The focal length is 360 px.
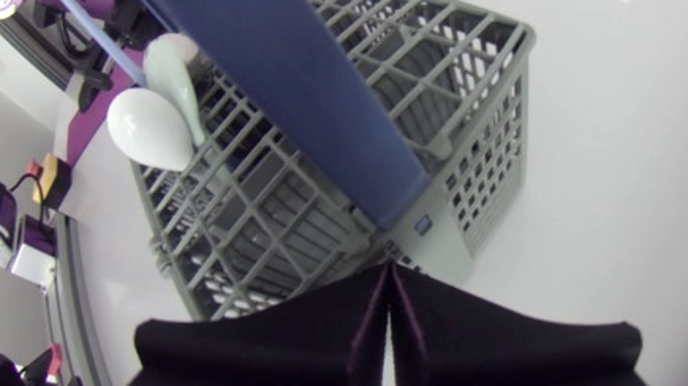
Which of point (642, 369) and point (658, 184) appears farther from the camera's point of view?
point (658, 184)

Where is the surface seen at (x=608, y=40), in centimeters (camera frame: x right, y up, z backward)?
(20.1, 11.9, -20.5)

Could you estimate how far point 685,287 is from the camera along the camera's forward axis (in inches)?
4.91

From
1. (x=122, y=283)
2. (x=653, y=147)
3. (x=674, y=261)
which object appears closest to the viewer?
(x=674, y=261)

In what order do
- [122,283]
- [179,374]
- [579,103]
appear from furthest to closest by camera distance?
[122,283]
[579,103]
[179,374]

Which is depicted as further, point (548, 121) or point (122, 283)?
point (122, 283)

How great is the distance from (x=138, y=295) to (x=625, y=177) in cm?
41.6

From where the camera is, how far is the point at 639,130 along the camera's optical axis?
0.171 m

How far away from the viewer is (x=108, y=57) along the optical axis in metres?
0.207

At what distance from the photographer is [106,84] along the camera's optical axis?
216 mm

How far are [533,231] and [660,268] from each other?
0.081 metres

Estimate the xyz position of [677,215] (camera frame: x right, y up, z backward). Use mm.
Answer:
(191, -17, -141)

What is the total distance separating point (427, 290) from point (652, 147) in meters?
0.199

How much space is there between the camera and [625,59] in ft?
0.631

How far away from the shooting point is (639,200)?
0.515 ft

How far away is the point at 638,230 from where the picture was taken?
0.498ft

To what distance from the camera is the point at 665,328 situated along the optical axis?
0.404 feet

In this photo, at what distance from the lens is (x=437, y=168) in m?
0.113

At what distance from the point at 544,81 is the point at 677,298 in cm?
17.1

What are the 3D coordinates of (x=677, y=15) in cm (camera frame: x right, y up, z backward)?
(28.4, 15.5, -18.0)

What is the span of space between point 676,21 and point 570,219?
22.1 centimetres

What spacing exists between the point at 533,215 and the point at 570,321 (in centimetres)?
6.5

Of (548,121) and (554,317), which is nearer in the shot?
(554,317)
